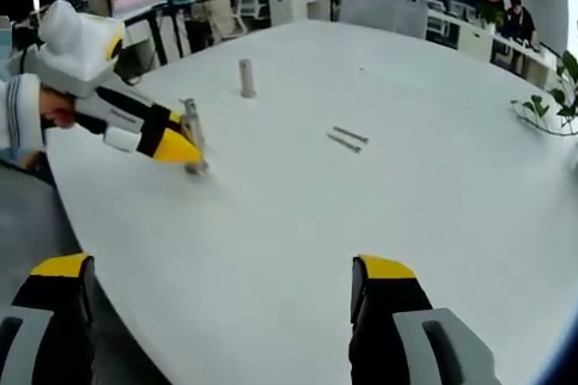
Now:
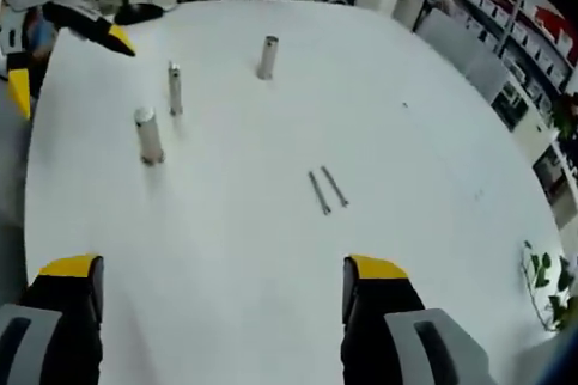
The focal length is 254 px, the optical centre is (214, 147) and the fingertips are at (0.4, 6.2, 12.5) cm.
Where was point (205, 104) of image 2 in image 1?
[218, 127]
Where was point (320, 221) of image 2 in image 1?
[356, 159]
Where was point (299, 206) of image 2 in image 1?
[336, 156]
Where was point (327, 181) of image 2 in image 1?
[343, 134]
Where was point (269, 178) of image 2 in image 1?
[302, 149]
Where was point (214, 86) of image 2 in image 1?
[216, 114]
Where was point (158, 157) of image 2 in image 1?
[202, 167]
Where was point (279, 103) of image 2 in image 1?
[273, 105]
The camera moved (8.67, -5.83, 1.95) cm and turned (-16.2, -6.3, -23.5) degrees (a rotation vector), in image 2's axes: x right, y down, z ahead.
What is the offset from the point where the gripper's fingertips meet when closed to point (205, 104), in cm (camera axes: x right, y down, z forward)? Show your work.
Match in image 1: (218, 127)
Lens distortion: small
Corrected for the turn = (218, 127) rotated by (16.2, 6.3, 23.5) degrees = (270, 62)
Shift in x = 270 - 205 = 65 px
Pixels from centre = 270 - 214 = 56 px
Depth = (focal length * move right - pixels from centre * move ahead) / shift = (254 * 8.67 - 56 * 1.95) / 65 = (2202.18 - 109.2) / 65 = 2092.98 / 65 = 32.2 cm
Right of the camera ~ -1.2 cm
Down from the camera ~ -5.6 cm
Offset = (right, down, depth) - fingertips = (-1.2, -5.6, 32.2) - (0.4, 6.2, 12.5) = (-1.6, -11.8, 19.7) cm
Is that point where the fingertips would close? no
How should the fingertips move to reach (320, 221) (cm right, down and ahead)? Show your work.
Match in image 1: (356, 159)
Lens distortion: too large to triangulate
Estimated depth ~ 22.5 cm
Right of the camera ~ 10.2 cm
Down from the camera ~ 7.2 cm
Offset = (right, down, depth) - fingertips = (10.2, 7.2, 22.5) - (0.4, 6.2, 12.5) = (9.8, 1.0, 10.0) cm
Is that point where the fingertips would close? no
